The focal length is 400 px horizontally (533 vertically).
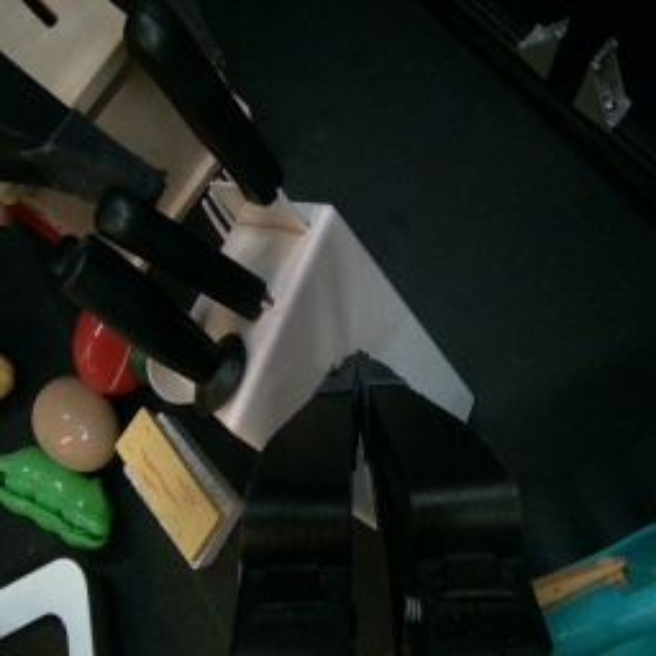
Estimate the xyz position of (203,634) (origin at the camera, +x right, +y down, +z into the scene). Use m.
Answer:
(-0.076, 0.140, 0.241)

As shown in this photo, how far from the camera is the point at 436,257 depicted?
0.921ft

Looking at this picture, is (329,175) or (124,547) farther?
(329,175)

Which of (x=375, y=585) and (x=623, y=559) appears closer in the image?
(x=623, y=559)

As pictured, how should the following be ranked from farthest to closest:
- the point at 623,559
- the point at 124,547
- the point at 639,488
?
1. the point at 124,547
2. the point at 639,488
3. the point at 623,559

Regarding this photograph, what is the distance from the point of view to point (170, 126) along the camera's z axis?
28.0cm

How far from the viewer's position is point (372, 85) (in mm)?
329

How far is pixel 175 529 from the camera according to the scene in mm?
233

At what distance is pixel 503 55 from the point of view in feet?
0.991

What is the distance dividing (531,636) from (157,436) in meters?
0.233

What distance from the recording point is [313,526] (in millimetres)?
71

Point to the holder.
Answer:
(321, 295)

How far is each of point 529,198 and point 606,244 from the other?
5.3cm

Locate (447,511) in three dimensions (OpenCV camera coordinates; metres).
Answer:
(0.021, 0.025, 0.071)

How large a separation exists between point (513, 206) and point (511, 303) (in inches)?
2.19

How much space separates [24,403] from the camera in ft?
1.013

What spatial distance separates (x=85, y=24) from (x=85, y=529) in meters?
0.231

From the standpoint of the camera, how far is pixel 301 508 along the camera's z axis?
7.3 cm
